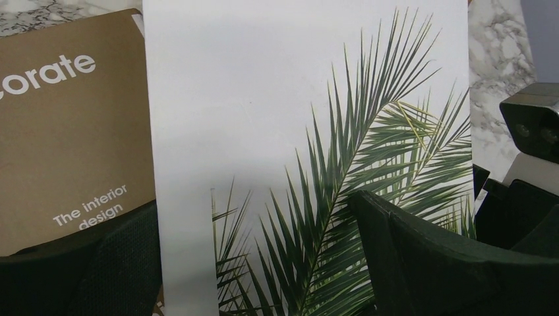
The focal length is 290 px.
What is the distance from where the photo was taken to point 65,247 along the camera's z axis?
0.253 feet

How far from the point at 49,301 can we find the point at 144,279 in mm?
46

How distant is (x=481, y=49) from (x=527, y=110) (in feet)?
1.148

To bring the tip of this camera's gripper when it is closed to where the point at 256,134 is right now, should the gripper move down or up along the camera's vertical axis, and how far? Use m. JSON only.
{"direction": "up", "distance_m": 0.031}

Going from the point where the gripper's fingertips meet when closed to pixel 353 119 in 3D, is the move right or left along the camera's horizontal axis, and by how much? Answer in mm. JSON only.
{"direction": "right", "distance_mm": 44}

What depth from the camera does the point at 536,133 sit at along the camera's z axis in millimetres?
169

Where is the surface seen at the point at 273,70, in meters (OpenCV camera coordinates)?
(-0.004, -0.042, 0.133)

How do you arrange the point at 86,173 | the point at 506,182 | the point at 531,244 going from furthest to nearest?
the point at 506,182 > the point at 86,173 > the point at 531,244

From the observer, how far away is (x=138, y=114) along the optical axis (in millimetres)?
177

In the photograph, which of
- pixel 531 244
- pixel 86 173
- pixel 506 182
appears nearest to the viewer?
pixel 531 244

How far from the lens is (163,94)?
0.114 metres

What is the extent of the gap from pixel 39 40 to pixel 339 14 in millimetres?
166

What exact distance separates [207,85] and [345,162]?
0.076 metres

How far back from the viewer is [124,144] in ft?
0.563

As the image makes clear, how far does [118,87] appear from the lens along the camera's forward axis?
174mm

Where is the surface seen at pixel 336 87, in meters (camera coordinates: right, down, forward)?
(0.027, -0.037, 0.144)

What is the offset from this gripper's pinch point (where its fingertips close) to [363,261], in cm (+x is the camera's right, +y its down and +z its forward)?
(5.0, 3.4, 0.0)

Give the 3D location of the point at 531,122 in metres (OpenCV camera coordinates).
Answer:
(0.148, -0.023, 0.168)

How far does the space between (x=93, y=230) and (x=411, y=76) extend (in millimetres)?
163

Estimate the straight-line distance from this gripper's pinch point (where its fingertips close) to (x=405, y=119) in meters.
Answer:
0.086

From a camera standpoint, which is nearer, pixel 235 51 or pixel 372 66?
pixel 235 51

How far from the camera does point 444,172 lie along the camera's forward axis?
166 mm

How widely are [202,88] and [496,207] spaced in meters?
0.198

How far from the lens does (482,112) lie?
41.9 centimetres

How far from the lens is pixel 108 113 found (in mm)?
170

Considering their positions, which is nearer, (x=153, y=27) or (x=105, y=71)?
(x=153, y=27)
